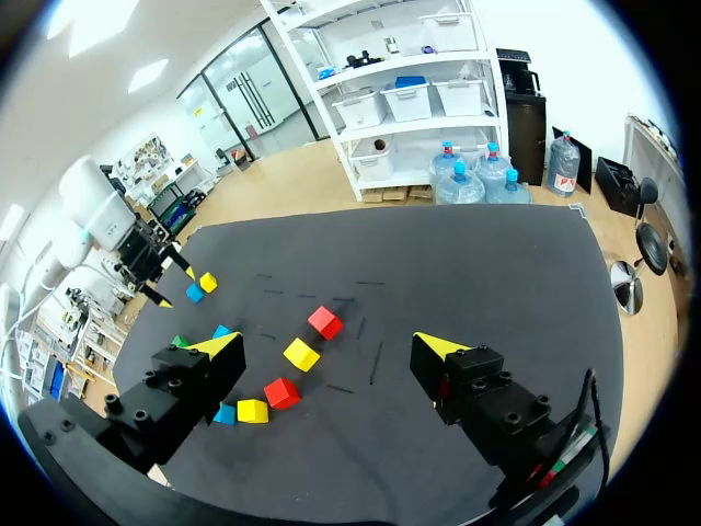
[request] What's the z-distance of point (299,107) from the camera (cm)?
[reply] Its depth is about 319.2 cm.
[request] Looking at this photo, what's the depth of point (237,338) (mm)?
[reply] 98 mm.
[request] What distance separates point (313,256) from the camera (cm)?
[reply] Point (313,256) sits about 43.3 cm away.
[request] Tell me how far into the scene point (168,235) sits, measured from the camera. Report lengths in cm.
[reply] Roughly 325.2 cm from the viewpoint.
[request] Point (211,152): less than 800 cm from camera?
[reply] Yes
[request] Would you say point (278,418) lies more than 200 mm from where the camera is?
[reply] Yes
